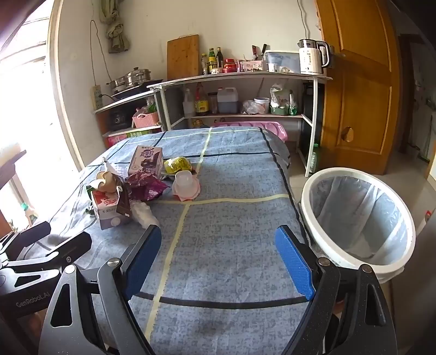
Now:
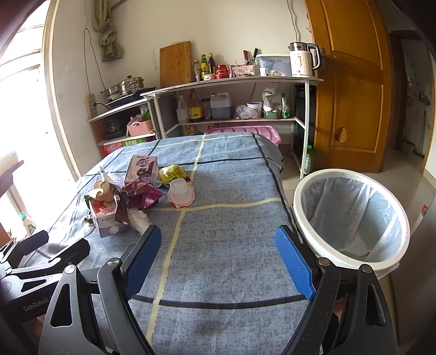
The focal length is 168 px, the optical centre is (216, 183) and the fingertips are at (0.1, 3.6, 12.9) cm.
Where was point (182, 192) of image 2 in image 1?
[187, 185]
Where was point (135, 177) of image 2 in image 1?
[138, 168]
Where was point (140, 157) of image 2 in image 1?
[145, 148]
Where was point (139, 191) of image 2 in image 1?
[142, 182]
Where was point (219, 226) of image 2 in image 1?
[225, 221]
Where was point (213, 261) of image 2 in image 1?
[218, 258]
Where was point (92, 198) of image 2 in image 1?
[94, 189]
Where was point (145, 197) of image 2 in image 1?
[149, 189]
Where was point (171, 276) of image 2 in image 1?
[173, 272]
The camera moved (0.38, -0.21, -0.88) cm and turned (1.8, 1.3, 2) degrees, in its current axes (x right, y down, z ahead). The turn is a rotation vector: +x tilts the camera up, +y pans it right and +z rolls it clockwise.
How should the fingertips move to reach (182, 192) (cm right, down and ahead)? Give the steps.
Match in image 1: (187, 185)
Lens distortion: small
Without the rotation = (187, 185) rotated by (-1.8, -1.3, -2) degrees = (183, 191)
Disparity in x = 183 - 182 = 1 px, too small to triangulate
Depth by eye ≈ 26.9 cm
Right of the camera ≈ -5.6 cm
Down from the camera ≈ 1.4 cm
Offset = (right, down, depth) - fingertips = (-5.6, 1.4, 26.9) - (0.1, 3.6, 12.9) = (-5.7, -2.2, 14.0) cm
Would the fingertips close on that exact spot? no
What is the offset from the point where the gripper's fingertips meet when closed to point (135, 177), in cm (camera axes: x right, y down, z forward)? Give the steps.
Match in image 1: (138, 168)
Lens distortion: small
Without the rotation = (138, 168) rotated by (-1.8, -1.3, -2) degrees = (133, 176)
Disparity in x = 133 - 135 = -2 px, too small to triangulate
Depth by eye ≈ 26.2 cm
Right of the camera ≈ -14.0 cm
Down from the camera ≈ -1.1 cm
Offset = (right, down, depth) - fingertips = (-14.0, -1.1, 26.2) - (0.1, 3.6, 12.9) = (-14.1, -4.7, 13.3) cm
Would the fingertips close on that exact spot? no
